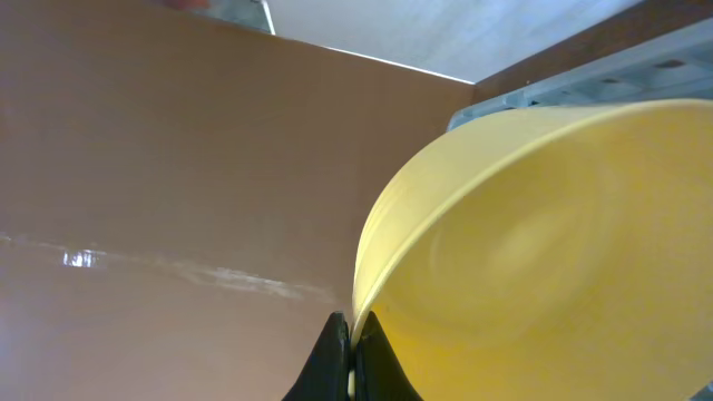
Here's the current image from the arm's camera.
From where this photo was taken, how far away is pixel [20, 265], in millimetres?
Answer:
Pixel [20, 265] sits about 588 millimetres away.
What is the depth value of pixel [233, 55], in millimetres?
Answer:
593 millimetres, roughly.
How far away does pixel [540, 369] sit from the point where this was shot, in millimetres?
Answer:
Approximately 149 millimetres.
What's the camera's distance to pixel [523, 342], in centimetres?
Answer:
Around 15.5 centimetres.
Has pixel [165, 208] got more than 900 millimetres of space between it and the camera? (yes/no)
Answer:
no
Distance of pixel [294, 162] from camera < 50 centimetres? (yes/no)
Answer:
no
